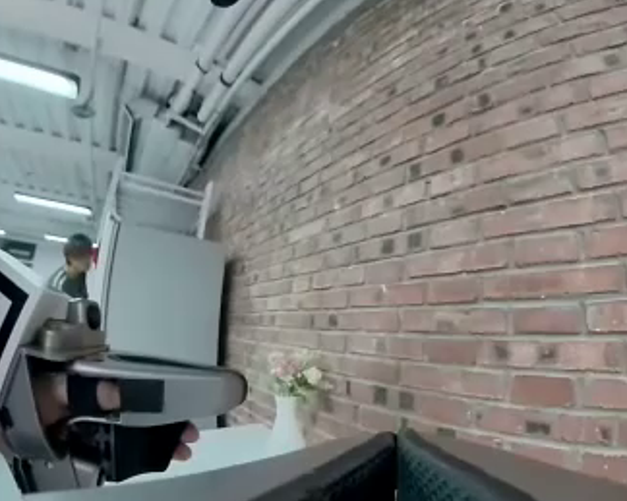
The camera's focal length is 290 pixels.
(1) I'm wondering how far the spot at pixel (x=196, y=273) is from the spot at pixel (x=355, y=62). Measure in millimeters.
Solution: 1131
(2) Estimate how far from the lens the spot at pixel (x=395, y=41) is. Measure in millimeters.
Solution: 887
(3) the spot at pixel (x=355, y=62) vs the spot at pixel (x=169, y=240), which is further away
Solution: spot at pixel (x=169, y=240)
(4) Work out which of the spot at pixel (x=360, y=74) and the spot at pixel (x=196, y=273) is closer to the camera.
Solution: spot at pixel (x=360, y=74)
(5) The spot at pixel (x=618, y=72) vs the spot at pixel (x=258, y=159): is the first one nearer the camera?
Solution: Yes
